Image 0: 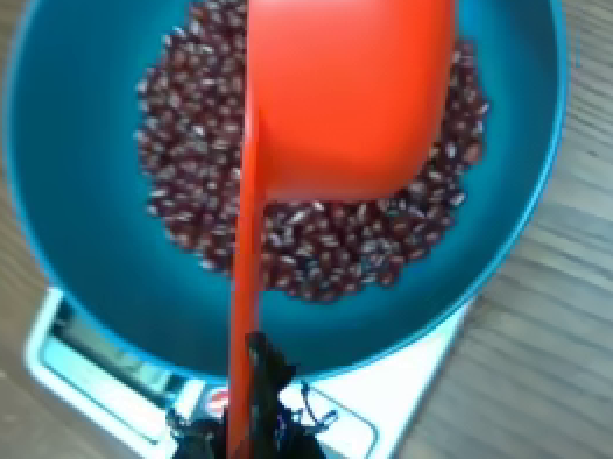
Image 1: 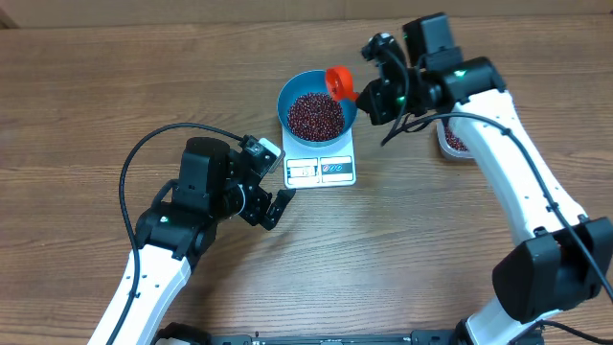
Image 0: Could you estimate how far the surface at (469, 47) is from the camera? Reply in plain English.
From where the picture was taken, the surface at (469, 47) is about 25.0 cm away.
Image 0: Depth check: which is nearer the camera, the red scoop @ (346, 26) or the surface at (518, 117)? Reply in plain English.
Out of the red scoop @ (346, 26) and the surface at (518, 117), closest to the camera is the red scoop @ (346, 26).
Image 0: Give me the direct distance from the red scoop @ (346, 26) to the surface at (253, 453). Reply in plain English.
The actual distance between the red scoop @ (346, 26) and the surface at (253, 453) is close to 5.5 cm.
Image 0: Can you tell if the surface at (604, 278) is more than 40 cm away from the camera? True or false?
false
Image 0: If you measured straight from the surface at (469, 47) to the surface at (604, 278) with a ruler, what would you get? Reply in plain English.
The Euclidean distance from the surface at (469, 47) to the surface at (604, 278) measures 9.8 cm.
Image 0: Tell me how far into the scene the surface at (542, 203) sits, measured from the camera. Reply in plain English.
The distance from the camera to the surface at (542, 203) is 28.6 cm.
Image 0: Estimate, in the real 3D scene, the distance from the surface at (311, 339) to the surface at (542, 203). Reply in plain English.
The straight-line distance between the surface at (311, 339) and the surface at (542, 203) is 10.8 cm.
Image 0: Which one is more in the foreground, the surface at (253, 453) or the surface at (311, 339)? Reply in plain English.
Comparing the surface at (253, 453) and the surface at (311, 339), the smaller distance from the camera belongs to the surface at (253, 453).
